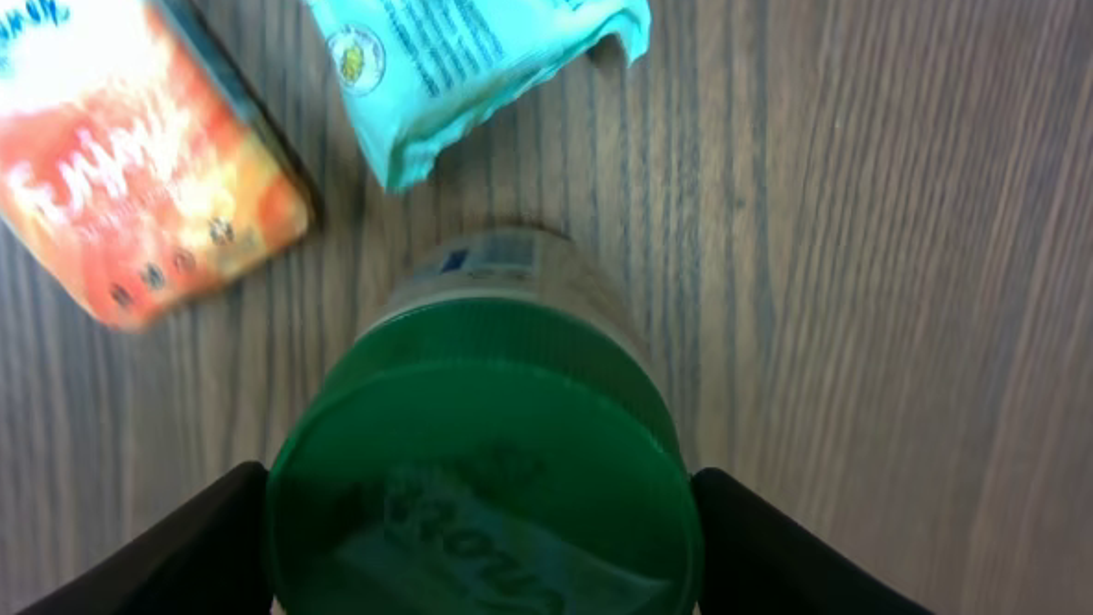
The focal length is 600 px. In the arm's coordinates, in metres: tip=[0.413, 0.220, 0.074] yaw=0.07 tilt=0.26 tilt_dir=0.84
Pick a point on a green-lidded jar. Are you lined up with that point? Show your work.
Green-lidded jar: at (479, 494)
Spot straight below the gripper: (495, 500)
Offset right in the picture: about -0.005 m
Offset up in the picture: about 0.011 m
Picture right, in the arm's axes = (cos(yaw), sin(yaw)) = (cos(0.07), sin(0.07)) = (0.998, 0.070)
Picture up, in the arm's axes = (-sin(yaw), cos(yaw)) = (-0.070, 0.998)
Move = offset right * picture right + offset up * picture up = -0.005 * (0.998, 0.070) + 0.011 * (-0.070, 0.998) = (-0.006, 0.011) m
Goal = tip + move = (0.413, 0.220) + (-0.006, 0.011) = (0.407, 0.231) m
Distance to move = sqrt((-0.006)^2 + 0.011^2) = 0.013 m
Lined up (within 0.02 m)? 0.013 < 0.02, so yes
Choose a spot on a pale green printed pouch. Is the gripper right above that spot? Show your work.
Pale green printed pouch: at (455, 24)
Spot straight below the gripper: (495, 500)
Offset right in the picture: about -0.001 m
Offset up in the picture: about 0.078 m
Picture right, in the arm's axes = (cos(yaw), sin(yaw)) = (cos(0.07), sin(0.07)) = (0.998, 0.070)
Picture up, in the arm's axes = (-sin(yaw), cos(yaw)) = (-0.070, 0.998)
Move = offset right * picture right + offset up * picture up = -0.001 * (0.998, 0.070) + 0.078 * (-0.070, 0.998) = (-0.006, 0.078) m
Goal = tip + move = (0.413, 0.220) + (-0.006, 0.078) = (0.407, 0.298) m
Distance to move = sqrt((-0.006)^2 + 0.078^2) = 0.078 m
Lined up (within 0.02 m)? 0.078 >= 0.02, so no
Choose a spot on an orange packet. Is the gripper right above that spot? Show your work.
Orange packet: at (85, 108)
Spot straight below the gripper: (495, 500)
Offset right in the picture: about -0.076 m
Offset up in the picture: about 0.061 m
Picture right, in the arm's axes = (cos(yaw), sin(yaw)) = (cos(0.07), sin(0.07)) = (0.998, 0.070)
Picture up, in the arm's axes = (-sin(yaw), cos(yaw)) = (-0.070, 0.998)
Move = offset right * picture right + offset up * picture up = -0.076 * (0.998, 0.070) + 0.061 * (-0.070, 0.998) = (-0.080, 0.056) m
Goal = tip + move = (0.413, 0.220) + (-0.080, 0.056) = (0.333, 0.276) m
Distance to move = sqrt((-0.080)^2 + 0.056^2) = 0.098 m
Lined up (within 0.02 m)? 0.098 >= 0.02, so no
